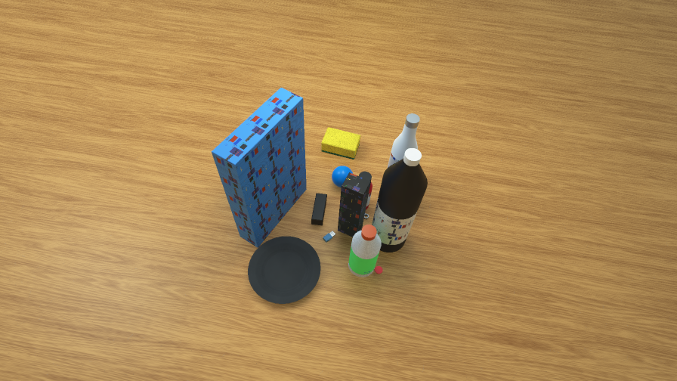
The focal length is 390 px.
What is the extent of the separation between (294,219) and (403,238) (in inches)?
10.72

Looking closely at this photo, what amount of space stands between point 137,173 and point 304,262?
515 millimetres

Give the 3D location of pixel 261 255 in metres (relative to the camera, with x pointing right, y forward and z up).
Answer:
(-0.177, 0.910, -0.149)

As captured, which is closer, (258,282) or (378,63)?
(258,282)

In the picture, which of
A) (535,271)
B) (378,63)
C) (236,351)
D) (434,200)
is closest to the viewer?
(236,351)

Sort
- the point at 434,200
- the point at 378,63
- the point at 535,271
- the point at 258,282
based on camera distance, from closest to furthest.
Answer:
the point at 258,282
the point at 535,271
the point at 434,200
the point at 378,63

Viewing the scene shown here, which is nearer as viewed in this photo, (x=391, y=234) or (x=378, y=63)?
(x=391, y=234)

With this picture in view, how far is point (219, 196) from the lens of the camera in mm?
1009

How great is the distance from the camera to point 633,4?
64.20 inches

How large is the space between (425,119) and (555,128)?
0.400m

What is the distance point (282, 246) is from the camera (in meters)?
0.926

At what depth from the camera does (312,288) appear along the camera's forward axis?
0.867 m

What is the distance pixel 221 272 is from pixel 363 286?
12.70 inches

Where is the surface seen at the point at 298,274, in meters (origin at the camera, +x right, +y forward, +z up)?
(-0.090, 0.894, -0.191)

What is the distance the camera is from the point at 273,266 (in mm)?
903

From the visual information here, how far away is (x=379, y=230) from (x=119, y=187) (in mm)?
671

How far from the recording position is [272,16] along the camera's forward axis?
1469 mm

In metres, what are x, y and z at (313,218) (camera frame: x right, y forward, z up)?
(-0.059, 0.955, -0.067)

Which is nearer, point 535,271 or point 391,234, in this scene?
point 391,234

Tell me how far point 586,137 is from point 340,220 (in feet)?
2.684

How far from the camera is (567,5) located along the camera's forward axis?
1.604m

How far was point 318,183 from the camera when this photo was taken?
3.431ft

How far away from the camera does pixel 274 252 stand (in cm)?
92.1
